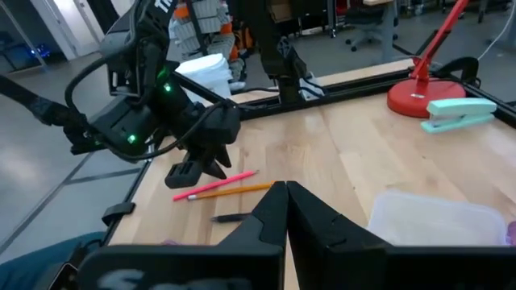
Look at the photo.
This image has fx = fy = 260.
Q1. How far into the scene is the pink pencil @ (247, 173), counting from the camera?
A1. 50.4 centimeters

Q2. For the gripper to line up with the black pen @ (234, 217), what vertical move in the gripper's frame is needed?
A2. 19.8 centimeters down

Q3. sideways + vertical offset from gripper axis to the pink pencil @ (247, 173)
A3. 3.3 centimeters left; 17.0 centimeters down

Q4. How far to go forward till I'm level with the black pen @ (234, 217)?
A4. 25.6 centimeters

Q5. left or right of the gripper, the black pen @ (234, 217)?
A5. Left

